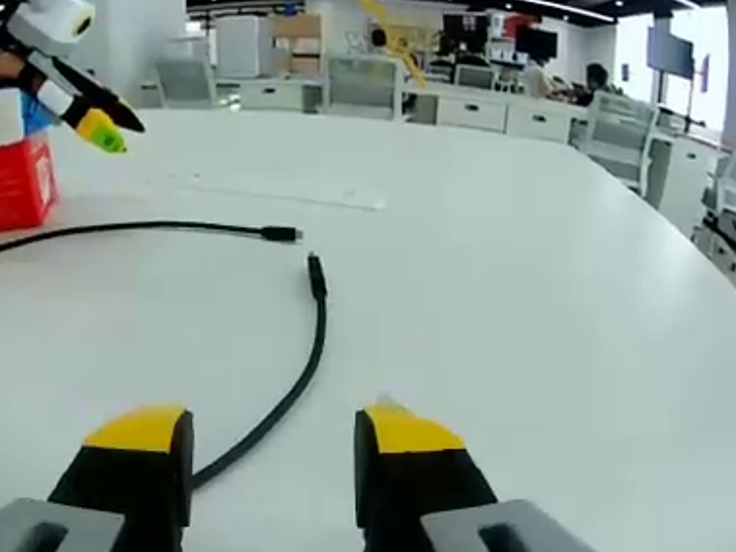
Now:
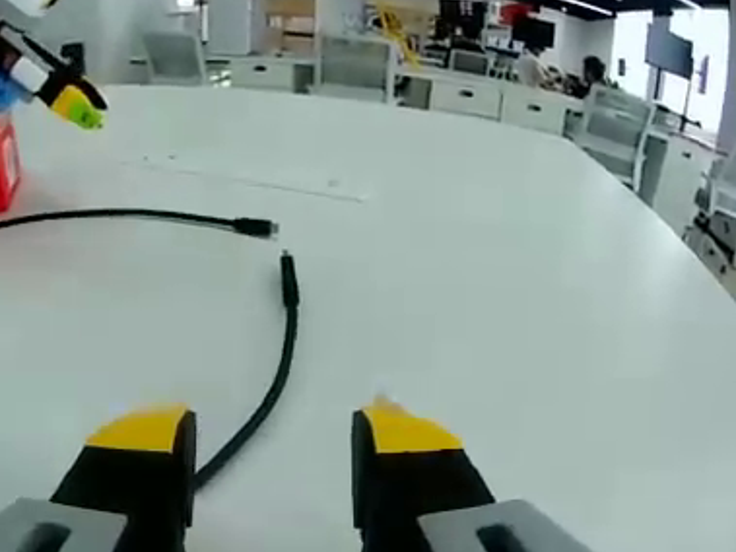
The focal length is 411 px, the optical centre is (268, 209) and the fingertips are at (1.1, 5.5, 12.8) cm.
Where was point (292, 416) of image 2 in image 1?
[306, 415]
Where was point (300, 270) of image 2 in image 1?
[325, 267]
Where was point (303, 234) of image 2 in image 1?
[326, 240]
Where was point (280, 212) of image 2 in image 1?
[302, 221]
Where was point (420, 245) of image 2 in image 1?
[432, 247]
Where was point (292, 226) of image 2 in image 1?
[313, 233]
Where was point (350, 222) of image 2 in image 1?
[367, 228]
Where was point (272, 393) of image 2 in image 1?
[294, 391]
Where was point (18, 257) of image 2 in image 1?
[53, 268]
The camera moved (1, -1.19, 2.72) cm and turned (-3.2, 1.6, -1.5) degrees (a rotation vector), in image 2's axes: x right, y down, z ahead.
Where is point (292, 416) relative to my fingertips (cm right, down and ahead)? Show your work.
Match in image 1: (306, 415)
Lens distortion: too large to triangulate
Estimated depth ≈ 16.8 cm
Right of the camera ≈ 1.0 cm
Down from the camera ≈ 9.3 cm
Offset = (right, down, depth) − fingertips = (1.0, 9.3, 16.8) − (1.1, 5.5, 12.8) = (-0.1, 3.8, 4.0) cm
Is that point where the fingertips would close? no
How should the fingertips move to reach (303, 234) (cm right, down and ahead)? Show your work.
Match in image 1: (326, 240)
Lens distortion: too large to triangulate
Estimated depth ≈ 32.8 cm
Right of the camera = (x − centre x) × depth ÷ focal length = (303 − 268) × 32.8 ÷ 411 = 2.8 cm
Down from the camera = (y − centre y) × depth ÷ focal length = (234 − 209) × 32.8 ÷ 411 = 2.0 cm
Offset = (right, down, depth) − fingertips = (2.8, 2.0, 32.8) − (1.1, 5.5, 12.8) = (1.7, -3.5, 20.0) cm
Is that point where the fingertips would close? no
